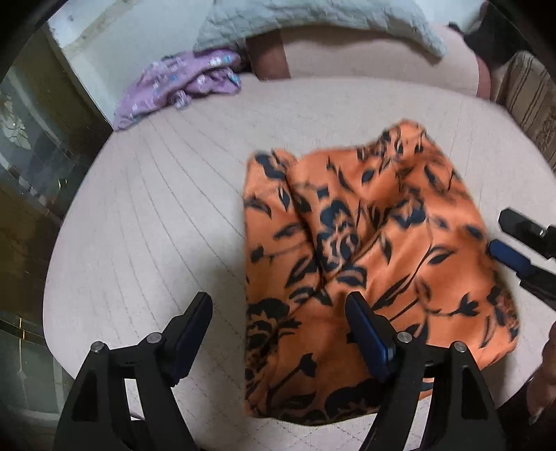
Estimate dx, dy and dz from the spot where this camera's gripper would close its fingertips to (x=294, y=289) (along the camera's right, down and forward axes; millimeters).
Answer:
(12, -1, 5)

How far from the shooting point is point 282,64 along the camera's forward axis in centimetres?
42.3

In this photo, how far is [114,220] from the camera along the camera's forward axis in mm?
290

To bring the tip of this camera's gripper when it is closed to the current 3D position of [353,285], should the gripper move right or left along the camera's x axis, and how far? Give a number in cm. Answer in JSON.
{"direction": "right", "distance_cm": 4.9}

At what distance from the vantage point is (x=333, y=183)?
0.528ft

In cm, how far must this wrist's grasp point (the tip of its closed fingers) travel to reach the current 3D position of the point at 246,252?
3.7

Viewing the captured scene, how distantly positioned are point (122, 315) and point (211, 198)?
7.61 inches

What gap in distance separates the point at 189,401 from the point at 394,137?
36.6 cm

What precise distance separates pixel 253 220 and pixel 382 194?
0.131 meters

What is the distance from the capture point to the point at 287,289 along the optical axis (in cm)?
13.5

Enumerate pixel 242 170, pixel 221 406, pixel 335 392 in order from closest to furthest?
pixel 335 392
pixel 221 406
pixel 242 170

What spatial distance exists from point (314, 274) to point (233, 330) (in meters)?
0.097

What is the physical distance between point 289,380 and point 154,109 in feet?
2.187

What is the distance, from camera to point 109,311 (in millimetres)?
210

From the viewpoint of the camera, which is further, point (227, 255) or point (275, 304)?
point (227, 255)

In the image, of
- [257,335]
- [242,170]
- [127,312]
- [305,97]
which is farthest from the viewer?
[305,97]

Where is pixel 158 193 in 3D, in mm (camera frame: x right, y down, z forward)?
(-186, -72, 294)

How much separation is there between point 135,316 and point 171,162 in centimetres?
26.1

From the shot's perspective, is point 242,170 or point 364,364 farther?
point 242,170

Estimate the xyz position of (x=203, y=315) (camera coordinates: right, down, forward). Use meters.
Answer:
(-0.035, 0.037, 0.094)

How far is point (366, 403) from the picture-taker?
74 millimetres

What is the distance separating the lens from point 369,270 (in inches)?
5.06

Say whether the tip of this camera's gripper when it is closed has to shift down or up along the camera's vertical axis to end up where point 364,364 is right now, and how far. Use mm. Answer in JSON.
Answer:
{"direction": "down", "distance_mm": 30}

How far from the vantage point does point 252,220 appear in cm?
15.9

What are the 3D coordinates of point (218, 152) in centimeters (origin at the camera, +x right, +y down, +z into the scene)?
(-9.4, -13.7, 31.3)

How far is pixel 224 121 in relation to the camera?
1.190 feet

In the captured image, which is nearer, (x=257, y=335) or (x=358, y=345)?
(x=358, y=345)
